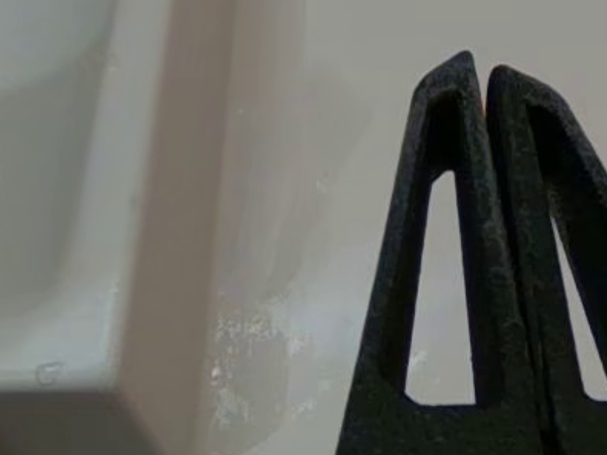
Depth comparison of the point at x=332, y=235 and the point at x=82, y=288: the farther is the point at x=332, y=235.
The point at x=177, y=378 appears at a camera distance of 240 millimetres.
The direct distance between the point at x=257, y=57 and the point at x=306, y=331 works out to 95 millimetres.
Seen from the camera, of the point at x=306, y=331 and the point at x=257, y=57 the further one is the point at x=257, y=57.
The straight-line distance between the point at x=82, y=288 and the point at x=168, y=343 is 30 millimetres.
